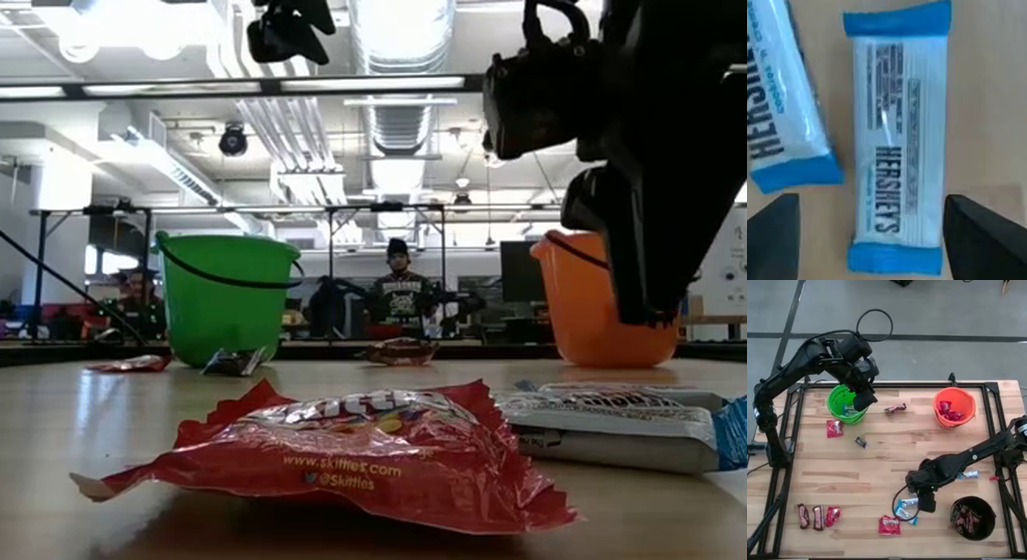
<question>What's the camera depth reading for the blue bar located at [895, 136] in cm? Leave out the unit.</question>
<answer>14</answer>
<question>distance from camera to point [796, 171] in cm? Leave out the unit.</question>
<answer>14</answer>
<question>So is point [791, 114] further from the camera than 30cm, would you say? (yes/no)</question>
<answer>No</answer>
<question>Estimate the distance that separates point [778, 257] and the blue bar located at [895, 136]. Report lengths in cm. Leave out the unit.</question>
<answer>7</answer>
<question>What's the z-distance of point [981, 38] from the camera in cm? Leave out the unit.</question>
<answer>14</answer>
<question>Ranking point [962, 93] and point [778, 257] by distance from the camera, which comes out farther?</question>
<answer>point [962, 93]</answer>
